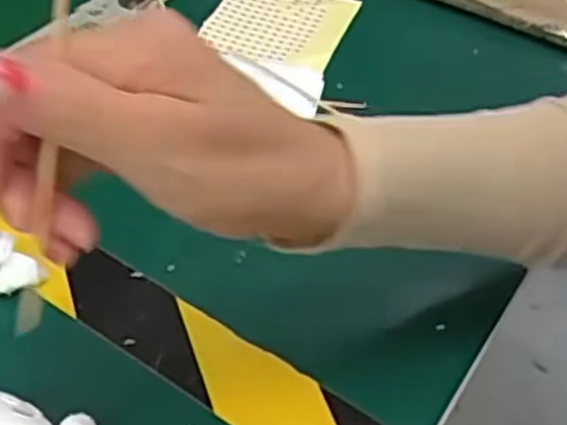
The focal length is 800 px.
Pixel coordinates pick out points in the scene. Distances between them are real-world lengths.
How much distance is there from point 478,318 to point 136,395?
0.522 ft

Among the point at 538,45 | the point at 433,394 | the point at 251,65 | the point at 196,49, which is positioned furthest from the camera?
the point at 538,45

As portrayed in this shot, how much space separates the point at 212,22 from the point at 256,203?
34.7cm

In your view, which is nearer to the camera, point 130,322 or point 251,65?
point 130,322

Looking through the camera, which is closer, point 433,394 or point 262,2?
point 433,394

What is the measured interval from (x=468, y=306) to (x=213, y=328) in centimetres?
12.3

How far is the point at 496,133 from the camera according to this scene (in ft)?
1.019

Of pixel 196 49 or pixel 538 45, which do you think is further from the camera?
pixel 538 45

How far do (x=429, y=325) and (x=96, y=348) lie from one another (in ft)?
0.503

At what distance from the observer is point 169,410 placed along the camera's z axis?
33.4 centimetres

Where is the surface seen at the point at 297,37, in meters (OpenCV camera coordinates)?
(0.010, -0.119, 0.543)

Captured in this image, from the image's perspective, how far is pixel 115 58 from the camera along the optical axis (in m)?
0.211

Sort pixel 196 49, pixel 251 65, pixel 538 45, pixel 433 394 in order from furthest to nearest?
pixel 538 45 > pixel 251 65 > pixel 433 394 > pixel 196 49

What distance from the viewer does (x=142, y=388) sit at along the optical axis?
34.0 centimetres

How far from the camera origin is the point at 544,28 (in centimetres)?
56.9

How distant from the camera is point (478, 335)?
1.211 feet

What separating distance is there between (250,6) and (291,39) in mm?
50

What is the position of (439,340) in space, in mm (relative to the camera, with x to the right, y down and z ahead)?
(70, 58, 371)

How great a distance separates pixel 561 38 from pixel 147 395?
39.3cm

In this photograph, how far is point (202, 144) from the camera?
217 millimetres

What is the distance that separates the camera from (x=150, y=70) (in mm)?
213

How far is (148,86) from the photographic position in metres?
0.214

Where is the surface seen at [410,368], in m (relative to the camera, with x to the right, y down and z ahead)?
(0.056, 0.069, 0.363)
